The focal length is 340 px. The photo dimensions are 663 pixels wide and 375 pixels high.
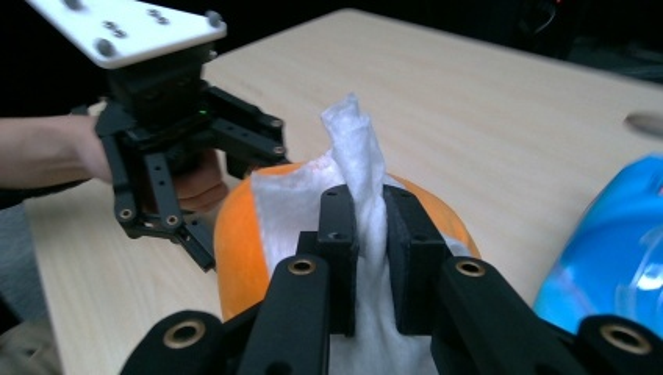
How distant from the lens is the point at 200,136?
21.2 centimetres

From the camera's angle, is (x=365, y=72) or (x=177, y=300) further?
(x=365, y=72)

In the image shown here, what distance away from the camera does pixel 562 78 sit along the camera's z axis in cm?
42.0

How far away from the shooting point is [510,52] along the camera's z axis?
48.5cm

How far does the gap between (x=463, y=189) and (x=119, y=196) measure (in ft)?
0.84

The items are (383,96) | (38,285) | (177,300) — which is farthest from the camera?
(38,285)

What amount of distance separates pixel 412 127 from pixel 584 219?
199 mm

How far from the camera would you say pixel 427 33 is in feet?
1.84

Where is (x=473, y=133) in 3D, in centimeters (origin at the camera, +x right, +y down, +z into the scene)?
(14.8, -5.6, 35.5)

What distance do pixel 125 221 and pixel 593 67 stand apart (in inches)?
85.66

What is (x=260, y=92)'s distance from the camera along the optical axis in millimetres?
464

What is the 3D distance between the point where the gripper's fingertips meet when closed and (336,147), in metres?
0.02

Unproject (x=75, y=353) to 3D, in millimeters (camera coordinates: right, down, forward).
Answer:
(-169, 111, 224)

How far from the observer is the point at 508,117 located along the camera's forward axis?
369mm

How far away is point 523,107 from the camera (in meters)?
0.38

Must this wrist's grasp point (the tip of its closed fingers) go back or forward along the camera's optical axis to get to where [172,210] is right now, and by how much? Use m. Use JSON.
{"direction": "forward", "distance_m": 0.060}

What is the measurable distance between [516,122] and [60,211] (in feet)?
1.55

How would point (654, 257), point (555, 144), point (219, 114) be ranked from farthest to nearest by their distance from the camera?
point (555, 144) → point (219, 114) → point (654, 257)

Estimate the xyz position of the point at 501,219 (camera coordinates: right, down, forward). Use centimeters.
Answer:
(13.6, 2.6, 27.0)

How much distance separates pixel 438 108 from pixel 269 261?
0.35 meters

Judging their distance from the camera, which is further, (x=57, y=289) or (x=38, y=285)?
(x=38, y=285)

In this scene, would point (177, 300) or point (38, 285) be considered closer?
point (177, 300)

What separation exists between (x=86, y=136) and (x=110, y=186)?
0.13 metres

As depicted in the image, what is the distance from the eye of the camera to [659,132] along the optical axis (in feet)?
1.08

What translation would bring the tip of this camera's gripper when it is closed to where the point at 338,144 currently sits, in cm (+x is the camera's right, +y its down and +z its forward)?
(-0.6, -2.2, 0.9)

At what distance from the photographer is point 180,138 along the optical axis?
0.671 feet

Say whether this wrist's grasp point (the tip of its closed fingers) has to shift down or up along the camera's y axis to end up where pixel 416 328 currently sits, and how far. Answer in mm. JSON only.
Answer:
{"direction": "down", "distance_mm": 26}
